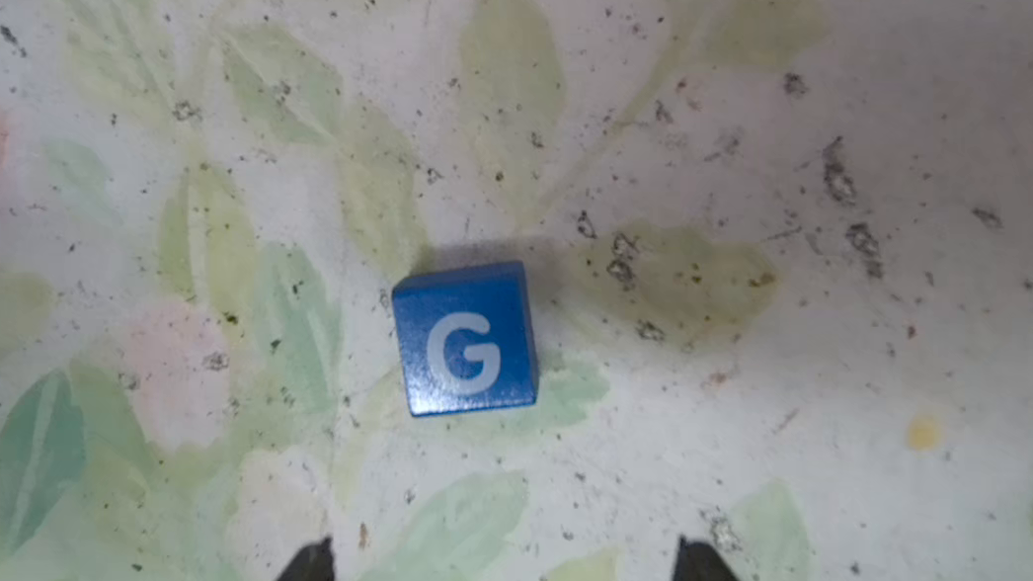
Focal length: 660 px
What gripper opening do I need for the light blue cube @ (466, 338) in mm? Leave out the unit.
30

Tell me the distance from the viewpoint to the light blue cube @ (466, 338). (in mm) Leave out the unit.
151

